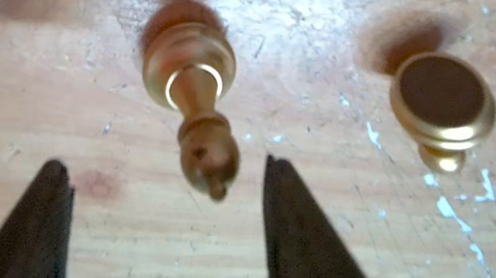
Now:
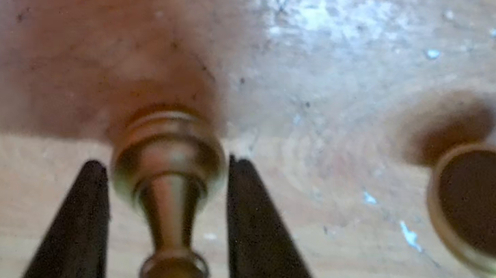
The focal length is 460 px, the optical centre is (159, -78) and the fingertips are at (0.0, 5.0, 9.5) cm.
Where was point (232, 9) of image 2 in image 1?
out of view
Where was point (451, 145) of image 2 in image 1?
[409, 55]
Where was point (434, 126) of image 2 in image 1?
[396, 40]
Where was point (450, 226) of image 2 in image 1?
[408, 110]
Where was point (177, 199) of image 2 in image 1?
[206, 83]
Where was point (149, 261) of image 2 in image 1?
[186, 123]
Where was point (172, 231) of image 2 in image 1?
[202, 101]
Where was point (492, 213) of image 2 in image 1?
[439, 95]
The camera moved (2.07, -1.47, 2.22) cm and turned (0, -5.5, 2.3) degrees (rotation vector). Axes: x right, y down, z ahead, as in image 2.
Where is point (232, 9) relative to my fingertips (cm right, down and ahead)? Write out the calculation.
Same point in image 1: out of view, so can't triangulate
Depth ≈ 9.5 cm
Right of the camera = (x - centre x) × depth / focal length = (232 - 159) × 9.5 / 460 = 1.5 cm
Down from the camera = (y - centre y) × depth / focal length = (9 - (-78)) × 9.5 / 460 = 1.8 cm
From the fingertips = (right, down, depth) - fingertips = (1.5, 1.8, 9.5) - (0.0, 5.0, 9.5) = (1.5, -3.2, 0.0) cm
If I closed now, would that point be between the fingertips? no
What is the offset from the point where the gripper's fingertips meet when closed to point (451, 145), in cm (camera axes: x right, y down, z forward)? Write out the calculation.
Same point in image 1: (409, 55)
Lens distortion: small
Corrected for the turn = (409, 55) rotated by (0, 5.5, -2.3) degrees = (475, 51)
Shift in y = 51 - 145 = -94 px
Pixels from centre = 51 - (-78) = 129 px
Depth = (focal length × move down - pixels from centre × move ahead) / shift = (460 × (-1.47) - 129 × 2.22) / (-94) = (-676.2 - 286.38) / (-94) = -962.58 / (-94) = 10.2 cm
Right of the camera ≈ 6.5 cm
Down from the camera ≈ 4.7 cm
From the fingertips = (right, down, depth) - fingertips = (6.5, 4.7, 10.2) - (0.0, 5.0, 9.5) = (6.5, -0.3, 0.7) cm
If I closed now, would that point be between the fingertips? no
